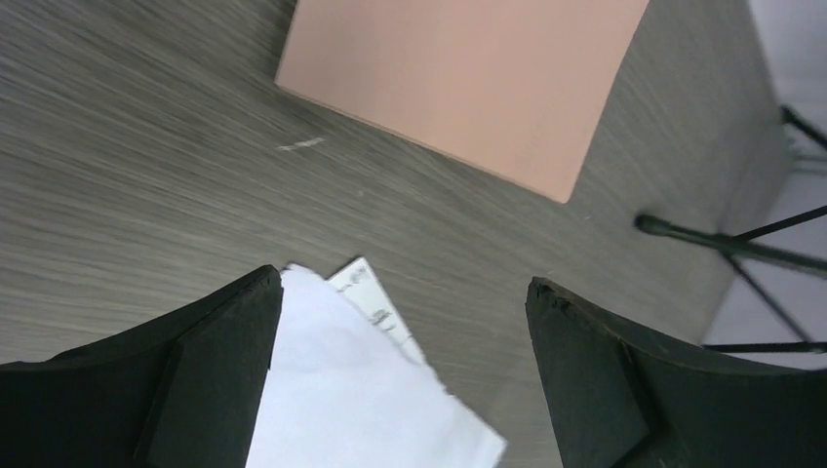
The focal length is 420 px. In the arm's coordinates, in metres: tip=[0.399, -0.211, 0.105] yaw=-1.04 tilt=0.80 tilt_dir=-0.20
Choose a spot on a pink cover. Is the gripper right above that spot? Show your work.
Pink cover: at (478, 75)
Spot straight below the gripper: (307, 226)
Offset right in the picture: about 0.100 m
Offset up in the picture: about 0.077 m
Picture right, in the arm's axes = (cos(yaw), sin(yaw)) = (cos(-1.04), sin(-1.04)) = (0.506, -0.862)
Picture up, in the arm's axes = (-sin(yaw), cos(yaw)) = (0.862, 0.506)
Move = offset right * picture right + offset up * picture up = 0.100 * (0.506, -0.862) + 0.077 * (0.862, 0.506) = (0.117, -0.047) m
Target = tip + move = (0.399, -0.211) + (0.117, -0.047) = (0.516, -0.258) m
Length of the move = sqrt(0.117^2 + (-0.047)^2) = 0.126 m
Lined up (within 0.02 m)? 0.126 >= 0.02, so no
